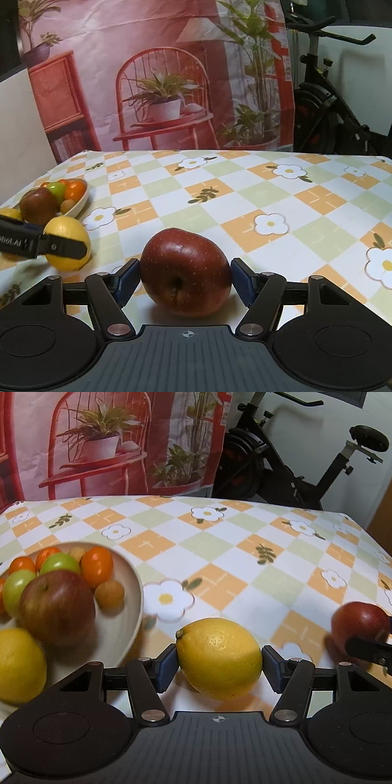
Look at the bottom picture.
[request] Set the gripper width for the yellow lemon at column 219, row 659: how wide is it?
[reply] The span of the yellow lemon at column 219, row 659 from edge to edge is 0.05 metres.
[request] Can you tell me which is farther away, the shallow cream bowl at column 135, row 600 or the yellow lemon at column 219, row 659?
[reply] Between the shallow cream bowl at column 135, row 600 and the yellow lemon at column 219, row 659, the more distant from the lens is the shallow cream bowl.
